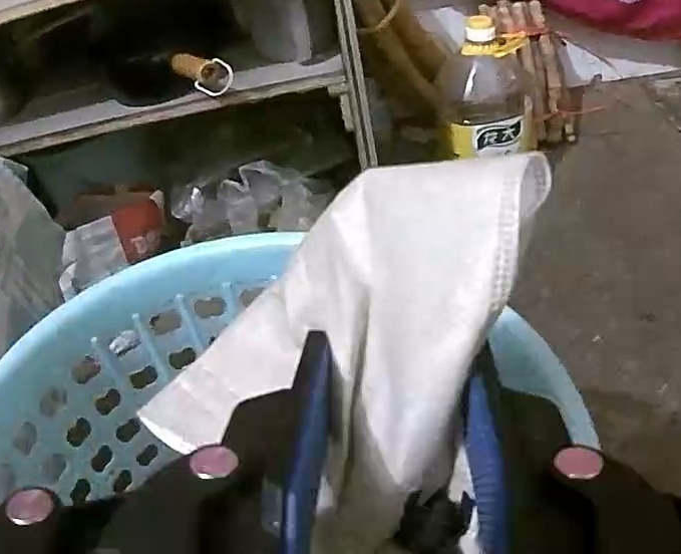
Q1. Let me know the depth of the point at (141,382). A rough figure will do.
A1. Around 12 in.

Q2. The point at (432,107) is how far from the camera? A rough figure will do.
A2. 41 in, roughly.

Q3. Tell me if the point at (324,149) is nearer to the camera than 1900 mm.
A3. Yes

